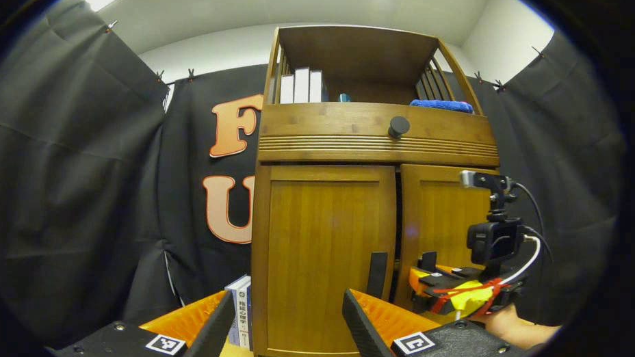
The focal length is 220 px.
Give the depth of the surface at (365, 234) relative to the camera.
[a] 64.5 cm
[b] 38.6 cm
b
In this picture, how far from the camera is the surface at (367, 257)?
[a] 12.5 cm
[b] 7.2 cm
[c] 21.7 cm
[d] 37.7 cm
d
Tell me how far into the scene the surface at (293, 180) sits, measured from the camera.
[a] 41.0 cm
[b] 159.4 cm
[c] 80.8 cm
a
How far from the camera would you say the surface at (302, 31) is?
[a] 60.7 cm
[b] 129.6 cm
a
Check: the surface at (437, 209) nearer than 52 cm to camera?
[a] Yes
[b] No
a
